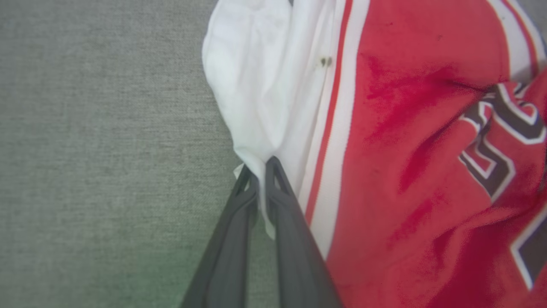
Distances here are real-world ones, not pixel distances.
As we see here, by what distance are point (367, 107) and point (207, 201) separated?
95 mm

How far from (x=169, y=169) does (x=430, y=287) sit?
0.139 metres

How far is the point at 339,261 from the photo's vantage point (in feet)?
0.306

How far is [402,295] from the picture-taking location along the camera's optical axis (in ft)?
0.317

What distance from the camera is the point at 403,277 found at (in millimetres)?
97

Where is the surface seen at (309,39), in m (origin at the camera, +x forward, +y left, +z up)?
(0.109, -0.020, 0.056)

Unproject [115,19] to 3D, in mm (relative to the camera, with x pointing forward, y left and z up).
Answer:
(111, 86, 70)

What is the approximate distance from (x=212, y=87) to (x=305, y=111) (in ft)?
0.157

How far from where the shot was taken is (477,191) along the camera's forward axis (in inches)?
4.05

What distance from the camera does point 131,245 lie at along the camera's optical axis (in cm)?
9.5

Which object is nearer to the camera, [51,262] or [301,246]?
[301,246]

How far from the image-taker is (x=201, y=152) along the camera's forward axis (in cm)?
10.3

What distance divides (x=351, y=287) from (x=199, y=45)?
141 millimetres

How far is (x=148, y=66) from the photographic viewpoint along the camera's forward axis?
0.108 m

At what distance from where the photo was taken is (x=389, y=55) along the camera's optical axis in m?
0.114

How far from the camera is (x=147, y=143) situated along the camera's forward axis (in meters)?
0.101

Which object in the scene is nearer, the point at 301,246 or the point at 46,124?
the point at 301,246

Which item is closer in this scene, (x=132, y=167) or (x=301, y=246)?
(x=301, y=246)

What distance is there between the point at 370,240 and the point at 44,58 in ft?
0.619

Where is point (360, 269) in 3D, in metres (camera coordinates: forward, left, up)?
(0.094, -0.040, -0.055)
